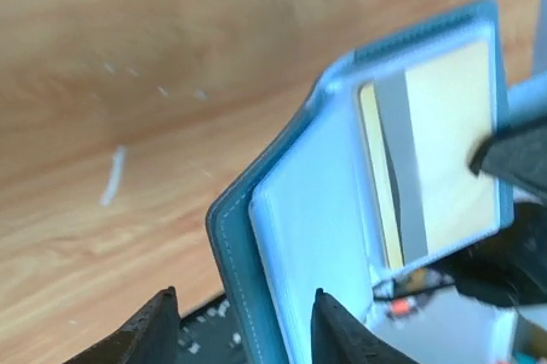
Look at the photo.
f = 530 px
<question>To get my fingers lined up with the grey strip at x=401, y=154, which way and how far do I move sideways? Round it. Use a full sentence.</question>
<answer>The left-right offset of the grey strip at x=401, y=154 with respect to the end effector is 6 centimeters to the right.</answer>
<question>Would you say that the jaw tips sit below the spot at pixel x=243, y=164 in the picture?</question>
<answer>Yes.</answer>
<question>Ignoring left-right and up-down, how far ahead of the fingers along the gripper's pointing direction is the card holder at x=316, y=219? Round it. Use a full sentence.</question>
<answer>For the fingertips to be even with the card holder at x=316, y=219, the arm must advance 4 centimeters.</answer>
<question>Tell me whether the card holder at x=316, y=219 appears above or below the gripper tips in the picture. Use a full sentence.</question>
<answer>The card holder at x=316, y=219 appears above the gripper tips in the picture.</answer>
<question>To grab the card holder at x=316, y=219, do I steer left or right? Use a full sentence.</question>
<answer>To line up with the card holder at x=316, y=219, the gripper must shift right.</answer>
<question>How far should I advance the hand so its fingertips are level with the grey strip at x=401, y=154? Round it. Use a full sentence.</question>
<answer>To be level with the grey strip at x=401, y=154, the gripper must still advance 8 centimeters.</answer>
